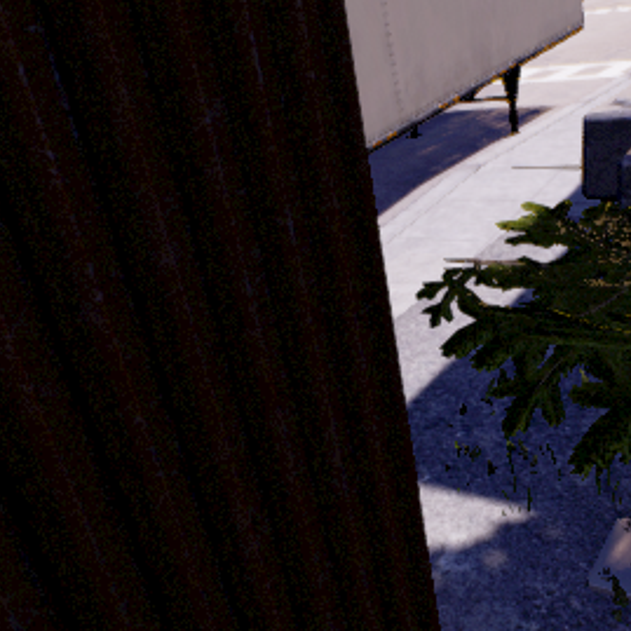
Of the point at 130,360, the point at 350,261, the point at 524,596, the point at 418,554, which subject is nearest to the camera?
the point at 130,360

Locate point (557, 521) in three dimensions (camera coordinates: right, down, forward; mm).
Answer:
(1310, 1120, 3837)

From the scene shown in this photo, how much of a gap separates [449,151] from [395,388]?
12.3 metres

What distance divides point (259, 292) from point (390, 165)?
12.2 metres

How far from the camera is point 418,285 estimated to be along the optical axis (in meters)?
7.75

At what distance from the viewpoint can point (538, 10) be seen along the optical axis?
13.9m

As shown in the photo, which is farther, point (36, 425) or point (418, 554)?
point (418, 554)

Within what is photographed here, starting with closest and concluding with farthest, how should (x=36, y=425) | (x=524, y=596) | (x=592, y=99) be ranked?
1. (x=36, y=425)
2. (x=524, y=596)
3. (x=592, y=99)

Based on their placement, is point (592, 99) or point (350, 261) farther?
point (592, 99)

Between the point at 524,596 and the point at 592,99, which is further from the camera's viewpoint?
the point at 592,99

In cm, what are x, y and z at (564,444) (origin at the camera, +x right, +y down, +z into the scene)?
(156, 81, 448)

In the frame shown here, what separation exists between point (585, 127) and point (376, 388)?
289 inches

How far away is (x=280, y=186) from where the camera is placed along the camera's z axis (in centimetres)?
162

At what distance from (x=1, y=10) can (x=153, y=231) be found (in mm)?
388

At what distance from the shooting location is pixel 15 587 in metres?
1.21

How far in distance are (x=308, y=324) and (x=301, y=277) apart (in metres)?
0.11

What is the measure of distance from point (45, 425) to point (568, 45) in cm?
2949

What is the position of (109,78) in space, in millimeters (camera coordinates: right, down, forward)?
(-317, -368, 1280)

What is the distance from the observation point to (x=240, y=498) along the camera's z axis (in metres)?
1.60

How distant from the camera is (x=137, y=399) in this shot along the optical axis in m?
1.37

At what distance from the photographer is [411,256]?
862cm

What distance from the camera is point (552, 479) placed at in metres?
4.18

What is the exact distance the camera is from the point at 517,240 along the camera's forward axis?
2.96m
